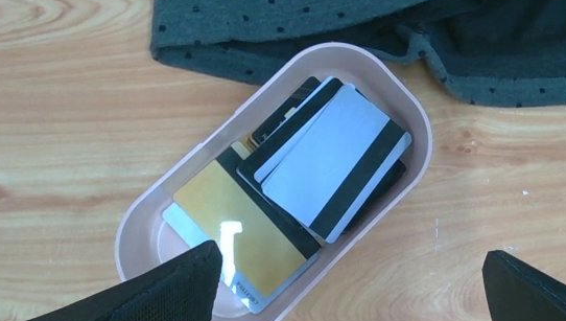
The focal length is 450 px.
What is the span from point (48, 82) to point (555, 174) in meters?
0.342

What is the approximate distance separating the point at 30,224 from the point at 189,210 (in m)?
0.098

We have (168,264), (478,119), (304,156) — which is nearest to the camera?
(168,264)

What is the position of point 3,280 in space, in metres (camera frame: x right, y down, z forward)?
(-0.167, 0.074, 0.295)

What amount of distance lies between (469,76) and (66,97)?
262 millimetres

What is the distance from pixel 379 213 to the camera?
251 millimetres

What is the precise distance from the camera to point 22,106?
31.0 cm

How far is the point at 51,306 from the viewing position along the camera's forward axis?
0.957ft

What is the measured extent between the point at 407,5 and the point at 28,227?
0.272 metres

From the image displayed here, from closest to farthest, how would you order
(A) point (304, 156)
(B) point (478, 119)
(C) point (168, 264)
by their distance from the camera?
(C) point (168, 264) → (A) point (304, 156) → (B) point (478, 119)

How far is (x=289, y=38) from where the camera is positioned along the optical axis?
0.297 metres

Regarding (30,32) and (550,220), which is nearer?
(550,220)

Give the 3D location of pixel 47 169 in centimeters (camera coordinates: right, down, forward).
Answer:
(-14.4, 0.7, 30.4)

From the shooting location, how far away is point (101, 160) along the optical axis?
0.997ft

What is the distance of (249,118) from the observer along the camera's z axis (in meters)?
0.276

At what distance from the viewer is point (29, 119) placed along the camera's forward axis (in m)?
0.309

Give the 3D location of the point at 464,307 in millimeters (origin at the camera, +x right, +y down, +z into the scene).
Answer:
(122, 99, 283)

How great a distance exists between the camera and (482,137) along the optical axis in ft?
0.982

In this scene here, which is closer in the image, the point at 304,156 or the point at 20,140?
the point at 304,156

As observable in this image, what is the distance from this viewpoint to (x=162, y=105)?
0.308 metres

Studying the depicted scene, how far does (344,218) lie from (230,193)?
0.237 ft
